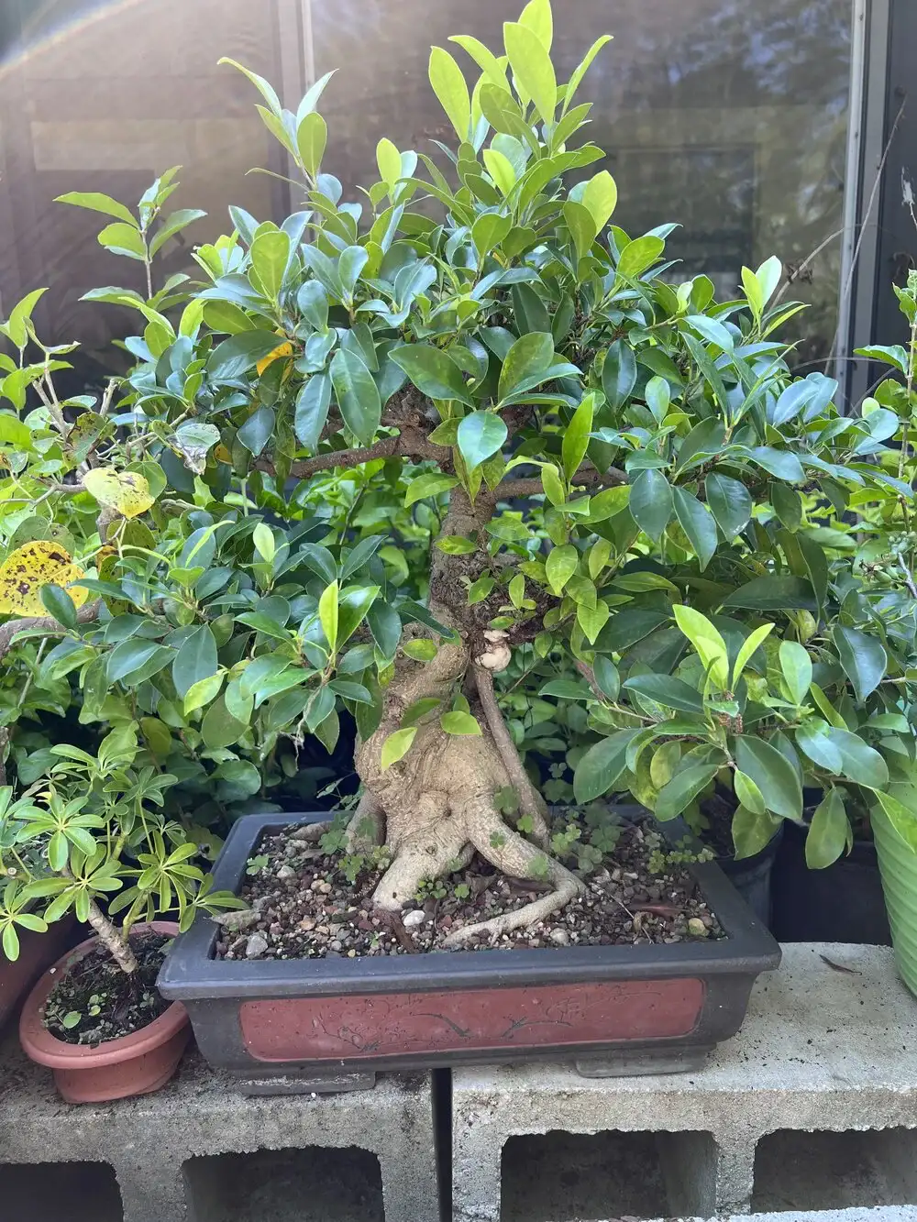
The bonsai tree trunk at pixel (453, 764) — how wide is it in reality? A rough figure will do. Tell me briefly. -> 13cm or so.
How far does the terracotta pot at pixel (108, 1057) lie from the point of view of this shot? A rough figure will do. Tell me briefly. -> 88cm, roughly.
The exposed root at pixel (513, 759) is how far from the camera? A rough figure will do. Tell me briefly. -> Looks like 101cm.
If you measured the rectangular bonsai pot at pixel (462, 997) with a tape, what would you get along its longest side? A rough figure will do. Tell me briefly. -> Maybe 43cm.
Let's figure out how wide the terracotta pot at pixel (108, 1057) is. A rough figure will do. Tell me briefly. -> Looks like 13cm.
how far is it the exposed root at pixel (513, 759) to the terracotta pot at pixel (108, 1057)
A rough figure will do. Tell me briefly. -> Straight line: 38cm.
